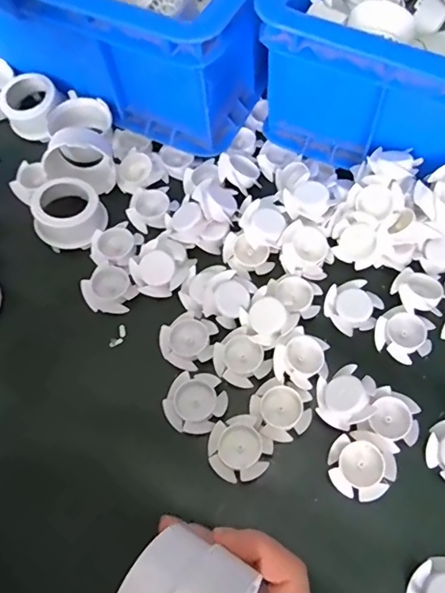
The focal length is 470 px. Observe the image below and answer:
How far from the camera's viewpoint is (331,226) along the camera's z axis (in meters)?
0.353

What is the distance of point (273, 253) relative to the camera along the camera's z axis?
359mm

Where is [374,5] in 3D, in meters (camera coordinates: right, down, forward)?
(0.105, -0.200, 0.314)

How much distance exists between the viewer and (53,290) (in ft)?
1.192

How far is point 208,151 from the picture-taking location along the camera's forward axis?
0.404m

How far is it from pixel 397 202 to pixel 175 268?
0.574 ft

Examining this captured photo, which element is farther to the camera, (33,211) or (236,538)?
(33,211)

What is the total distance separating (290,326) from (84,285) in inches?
6.13

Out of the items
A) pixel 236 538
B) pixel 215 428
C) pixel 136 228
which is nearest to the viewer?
pixel 236 538

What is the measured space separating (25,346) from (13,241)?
0.093m

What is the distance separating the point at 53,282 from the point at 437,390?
29.2 centimetres

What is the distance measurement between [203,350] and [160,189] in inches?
5.89

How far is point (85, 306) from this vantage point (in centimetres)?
35.8

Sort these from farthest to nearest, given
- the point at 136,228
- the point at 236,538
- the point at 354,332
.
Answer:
the point at 136,228, the point at 354,332, the point at 236,538

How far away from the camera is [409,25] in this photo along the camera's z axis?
0.313m

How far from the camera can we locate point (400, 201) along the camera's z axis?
1.128ft

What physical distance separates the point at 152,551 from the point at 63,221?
0.248 m

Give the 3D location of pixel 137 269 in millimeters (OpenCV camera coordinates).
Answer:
(-61, -19, 351)

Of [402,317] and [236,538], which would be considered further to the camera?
[402,317]

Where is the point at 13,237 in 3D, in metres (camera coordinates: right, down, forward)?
(-0.165, -0.047, 0.393)

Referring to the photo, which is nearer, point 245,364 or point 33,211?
point 245,364

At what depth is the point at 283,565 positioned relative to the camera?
0.223 metres

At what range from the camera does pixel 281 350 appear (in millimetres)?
313
